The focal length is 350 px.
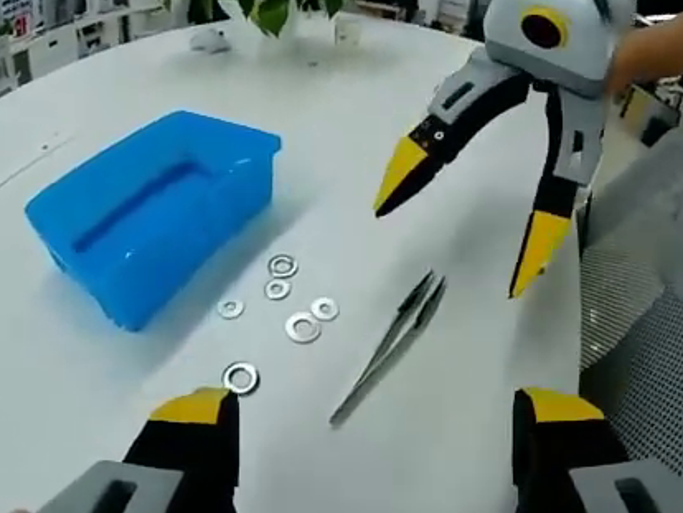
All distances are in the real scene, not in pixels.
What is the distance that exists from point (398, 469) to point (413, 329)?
8.5cm

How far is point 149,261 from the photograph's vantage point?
0.548ft

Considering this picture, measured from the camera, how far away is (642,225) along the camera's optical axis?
0.811ft

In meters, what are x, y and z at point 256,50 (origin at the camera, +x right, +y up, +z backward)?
(-0.192, 0.438, -0.639)

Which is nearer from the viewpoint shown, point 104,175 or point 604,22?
point 604,22

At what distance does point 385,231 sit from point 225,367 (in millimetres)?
152

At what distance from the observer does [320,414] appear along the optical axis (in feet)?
0.522

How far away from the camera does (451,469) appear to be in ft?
0.460

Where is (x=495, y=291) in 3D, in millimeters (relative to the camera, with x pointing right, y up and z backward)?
(107, -25, -227)

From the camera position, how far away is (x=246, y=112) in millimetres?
399

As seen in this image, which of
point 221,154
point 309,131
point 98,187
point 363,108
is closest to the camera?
point 98,187

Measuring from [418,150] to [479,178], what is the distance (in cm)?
17.9

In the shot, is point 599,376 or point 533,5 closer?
point 533,5

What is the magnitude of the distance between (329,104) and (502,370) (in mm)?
391

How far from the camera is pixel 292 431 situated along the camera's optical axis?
0.151m

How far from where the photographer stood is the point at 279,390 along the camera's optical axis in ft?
0.545

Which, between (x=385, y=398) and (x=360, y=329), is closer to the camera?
(x=385, y=398)

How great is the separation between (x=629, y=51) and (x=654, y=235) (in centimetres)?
18.5

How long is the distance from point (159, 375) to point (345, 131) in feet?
1.055

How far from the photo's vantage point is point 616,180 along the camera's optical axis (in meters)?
0.280

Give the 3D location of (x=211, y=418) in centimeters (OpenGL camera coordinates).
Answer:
(-3.8, -4.6, -8.7)

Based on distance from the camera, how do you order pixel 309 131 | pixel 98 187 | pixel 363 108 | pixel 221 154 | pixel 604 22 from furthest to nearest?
pixel 363 108, pixel 309 131, pixel 221 154, pixel 98 187, pixel 604 22

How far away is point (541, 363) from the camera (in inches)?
7.29
